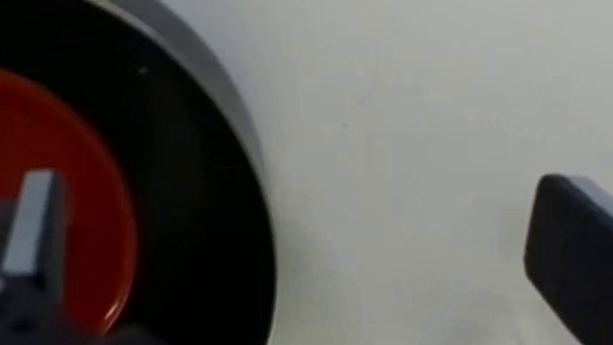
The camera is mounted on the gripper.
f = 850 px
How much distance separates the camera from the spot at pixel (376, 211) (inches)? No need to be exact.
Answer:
About 17in from the camera.
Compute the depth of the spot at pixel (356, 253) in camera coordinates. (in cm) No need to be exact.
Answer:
It's 45cm away.
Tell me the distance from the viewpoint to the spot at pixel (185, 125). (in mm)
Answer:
It's roughly 347mm from the lens.
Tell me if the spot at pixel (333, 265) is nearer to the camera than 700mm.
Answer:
yes
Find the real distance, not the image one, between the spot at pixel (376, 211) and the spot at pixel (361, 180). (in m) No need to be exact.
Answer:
It comes to 0.02m.
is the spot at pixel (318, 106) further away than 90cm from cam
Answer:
no
